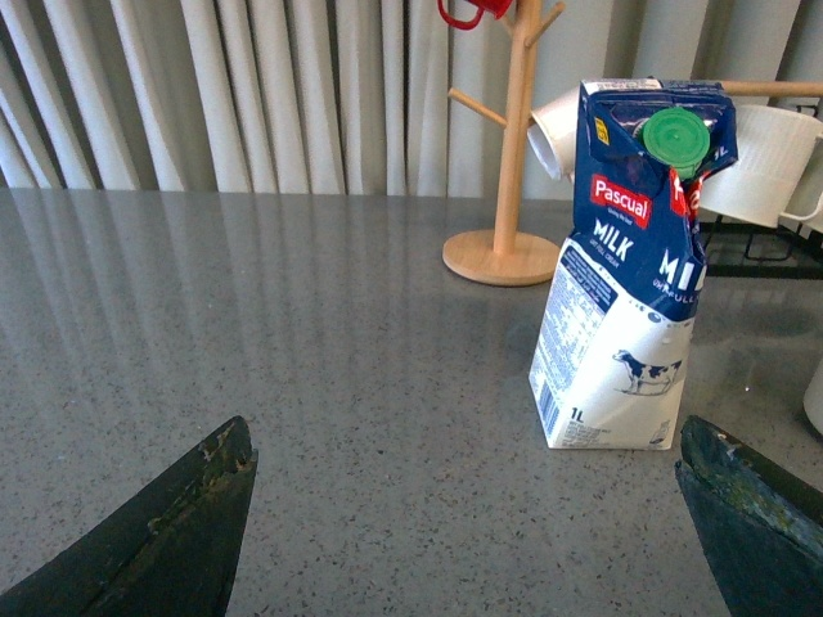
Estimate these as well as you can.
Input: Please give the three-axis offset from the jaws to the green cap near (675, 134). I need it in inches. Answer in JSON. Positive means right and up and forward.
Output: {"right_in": 4.3, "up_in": 1.0, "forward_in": 6.3}
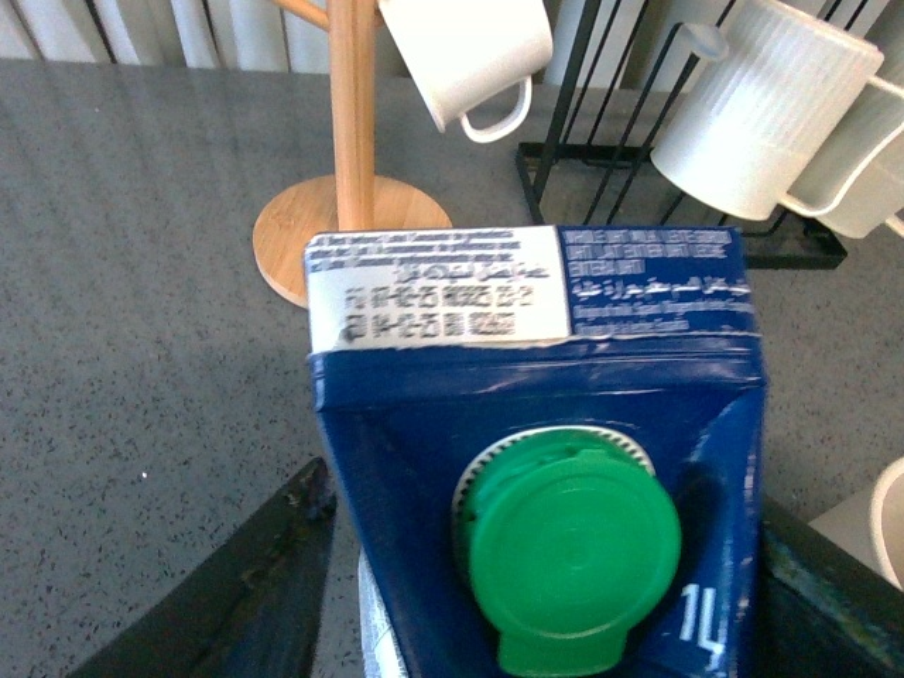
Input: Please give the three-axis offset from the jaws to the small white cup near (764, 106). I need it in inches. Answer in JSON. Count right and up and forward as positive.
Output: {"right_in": 6.2, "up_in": 1.3, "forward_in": 9.6}
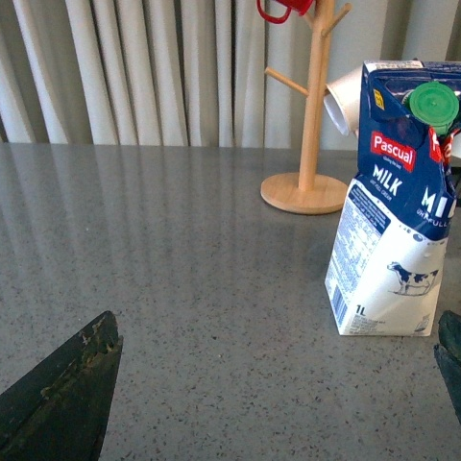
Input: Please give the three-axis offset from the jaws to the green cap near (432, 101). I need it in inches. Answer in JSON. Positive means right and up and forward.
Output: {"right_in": 4.3, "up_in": 1.0, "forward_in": 6.3}
